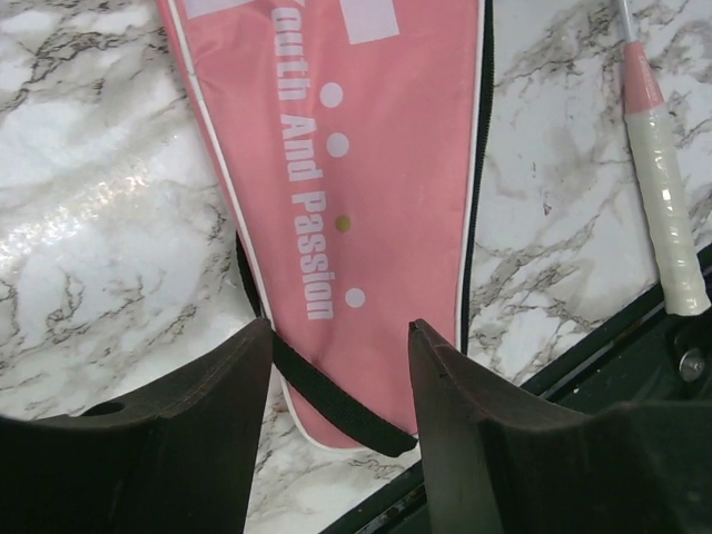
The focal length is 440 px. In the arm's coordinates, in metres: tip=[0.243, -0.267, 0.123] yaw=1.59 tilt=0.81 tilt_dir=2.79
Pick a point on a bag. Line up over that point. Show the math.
Bag: at (342, 110)
Going straight down, the gripper lands at: (290, 287)
Offset right in the image ≈ 0.027 m
Offset up in the image ≈ 0.090 m
Image right, in the arm's axes = (cos(yaw), sin(yaw)) = (cos(1.59), sin(1.59)) = (-0.019, 1.000)
Image up, in the arm's axes = (-sin(yaw), cos(yaw)) = (-1.000, -0.019)
Move = offset right × image right + offset up × image up = 0.027 × (-0.019, 1.000) + 0.090 × (-1.000, -0.019) = (-0.091, 0.025) m
Target = tip + move = (0.243, -0.267) + (-0.091, 0.025) = (0.152, -0.242) m
Length of the move = √((-0.091)² + 0.025²) = 0.094 m
Lined up already (within 0.02 m)? 0.094 ≥ 0.02, so no
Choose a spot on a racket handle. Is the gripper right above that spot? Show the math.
Racket handle: at (649, 127)
Going straight down, the gripper lands at: (290, 287)
Offset right in the image ≈ 0.250 m
Offset up in the image ≈ 0.096 m
Image right, in the arm's axes = (cos(yaw), sin(yaw)) = (cos(1.59), sin(1.59)) = (-0.019, 1.000)
Image up, in the arm's axes = (-sin(yaw), cos(yaw)) = (-1.000, -0.019)
Move = offset right × image right + offset up × image up = 0.250 × (-0.019, 1.000) + 0.096 × (-1.000, -0.019) = (-0.101, 0.248) m
Target = tip + move = (0.243, -0.267) + (-0.101, 0.248) = (0.142, -0.019) m
Length of the move = √((-0.101)² + 0.248²) = 0.268 m
Lined up (within 0.02 m)? 0.268 ≥ 0.02, so no
